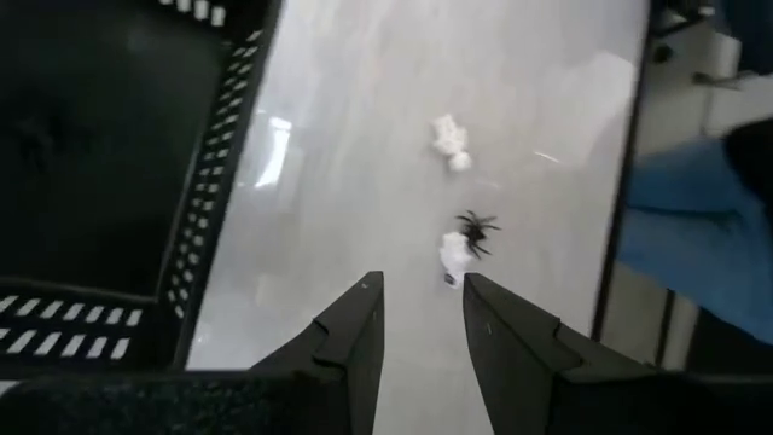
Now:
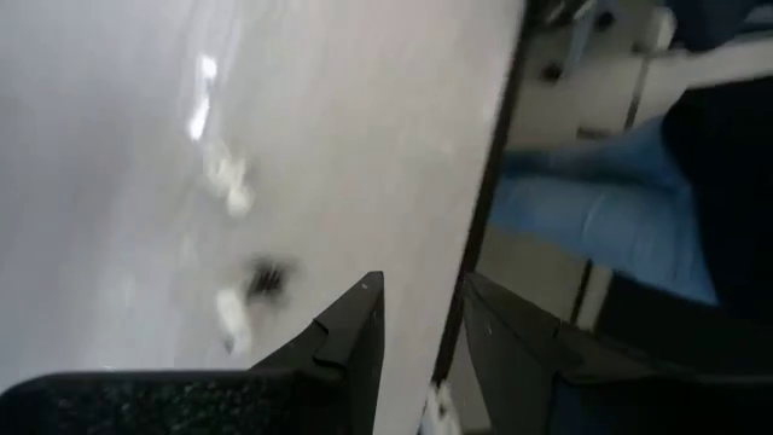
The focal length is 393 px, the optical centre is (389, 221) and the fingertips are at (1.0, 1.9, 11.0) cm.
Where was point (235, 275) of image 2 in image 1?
[453, 224]
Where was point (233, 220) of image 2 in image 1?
[456, 175]
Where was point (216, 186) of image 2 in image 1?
[444, 149]
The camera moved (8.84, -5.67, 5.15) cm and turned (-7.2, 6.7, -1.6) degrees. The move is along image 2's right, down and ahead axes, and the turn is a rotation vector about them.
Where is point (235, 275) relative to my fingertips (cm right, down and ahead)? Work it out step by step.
Match in image 1: (453, 224)
Lens distortion: small
With the camera's turn undone = (453, 224) rotated by (7.2, -6.7, 1.6) degrees = (407, 176)
Shift in x = 407 - 235 = 172 px
Pixels from centre = 407 - 389 = 18 px
Depth = (focal length · move right - pixels from centre · move ahead) / shift = (393 · 8.84 - 18 · 5.15) / 172 = (3474.12 - 92.7) / 172 = 3381.42 / 172 = 19.7 cm
Right of the camera = (x - centre x) · depth / focal length = (235 - 389) · 19.7 / 393 = -7.7 cm
Down from the camera = (y - centre y) · depth / focal length = (275 - 221) · 19.7 / 393 = 2.7 cm
Offset = (right, down, depth) - fingertips = (-7.7, 2.7, 19.7) - (1.0, 1.9, 11.0) = (-8.7, 0.8, 8.7) cm
Between the fingers? no
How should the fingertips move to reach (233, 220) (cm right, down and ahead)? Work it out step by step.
Match in image 1: (456, 175)
Lens distortion: small
With the camera's turn undone = (456, 175) rotated by (7.2, -6.7, 1.6) degrees = (412, 126)
Shift in x = 412 - 233 = 179 px
Pixels from centre = 412 - 389 = 23 px
Depth = (focal length · move right - pixels from centre · move ahead) / shift = (393 · 8.84 - 23 · 5.15) / 179 = (3474.12 - 118.45) / 179 = 3355.67 / 179 = 18.7 cm
Right of the camera = (x - centre x) · depth / focal length = (233 - 389) · 18.7 / 393 = -7.4 cm
Down from the camera = (y - centre y) · depth / focal length = (220 - 221) · 18.7 / 393 = 0.0 cm
Offset = (right, down, depth) - fingertips = (-7.4, 0.0, 18.7) - (1.0, 1.9, 11.0) = (-8.4, -1.9, 7.7) cm
Between the fingers? no
